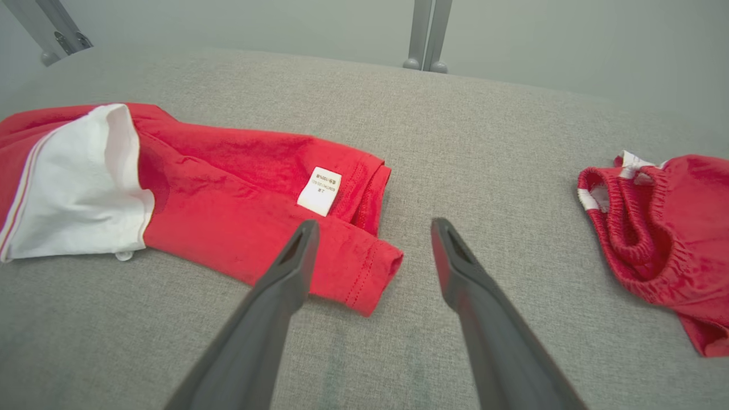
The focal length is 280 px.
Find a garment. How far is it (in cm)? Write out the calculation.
Pixel: (224, 175)
Endpoints: (237, 279), (277, 133)
Size in pixels = sqrt((277 - 237)^2 + (279 - 133)^2) = 151 px
Physical size: about 12.1 cm
Distance = focal length * physical size / size in pixels = 280 * 12.1 / 151 = 22.4 cm
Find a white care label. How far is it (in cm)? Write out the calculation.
Pixel: (317, 195)
Endpoints: (310, 210), (330, 170)
Size in pixels = sqrt((330 - 310)^2 + (210 - 170)^2) = 45 px
Physical size: about 3.2 cm
Distance = focal length * physical size / size in pixels = 280 * 3.2 / 45 = 19.9 cm
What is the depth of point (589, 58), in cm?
58.4
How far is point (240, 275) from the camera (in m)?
0.202
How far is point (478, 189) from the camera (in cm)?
26.3
